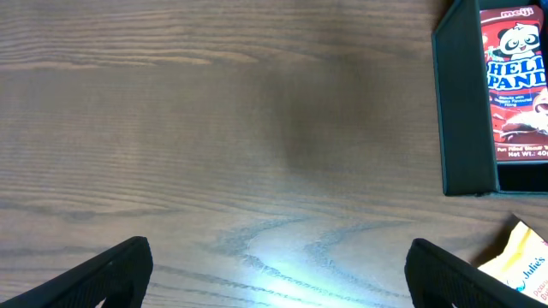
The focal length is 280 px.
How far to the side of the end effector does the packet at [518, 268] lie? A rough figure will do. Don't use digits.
nine inches to the right
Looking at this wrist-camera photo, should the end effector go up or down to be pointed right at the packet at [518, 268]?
down
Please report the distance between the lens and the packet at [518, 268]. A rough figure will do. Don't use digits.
ten inches
